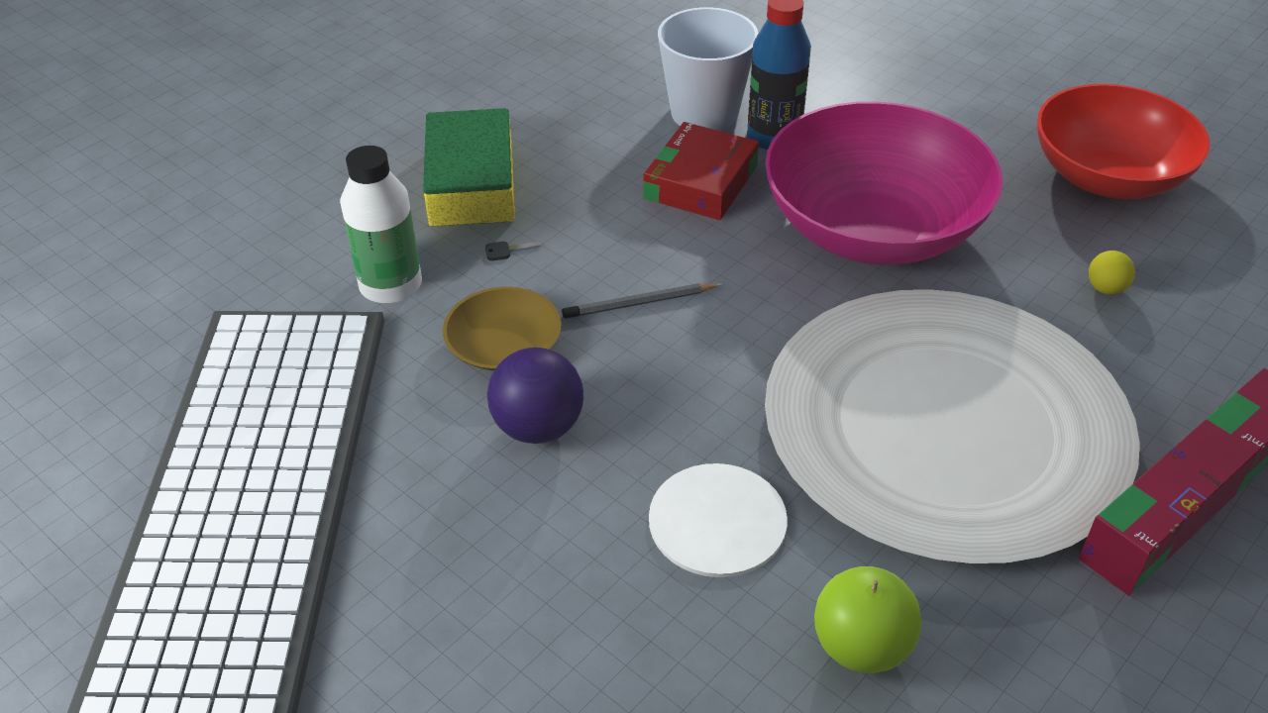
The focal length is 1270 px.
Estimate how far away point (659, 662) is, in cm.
76.7
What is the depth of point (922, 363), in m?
0.94
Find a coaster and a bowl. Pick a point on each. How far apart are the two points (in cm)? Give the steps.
Coaster: pixel (717, 520), depth ~ 83.7 cm
Bowl: pixel (499, 325), depth ~ 97.0 cm
Difference across the image ~ 20.6 cm
Depth difference = 97.0 - 83.7 = 13.3 cm
Distance = sqrt(difference across the image**2 + depth difference**2) = sqrt(20.6**2 + 13.3**2) = 24.5 cm
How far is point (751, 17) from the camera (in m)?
1.30
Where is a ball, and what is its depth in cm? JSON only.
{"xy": [1111, 272], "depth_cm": 97.2}
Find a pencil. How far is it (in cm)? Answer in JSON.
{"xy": [636, 299], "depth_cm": 98.5}
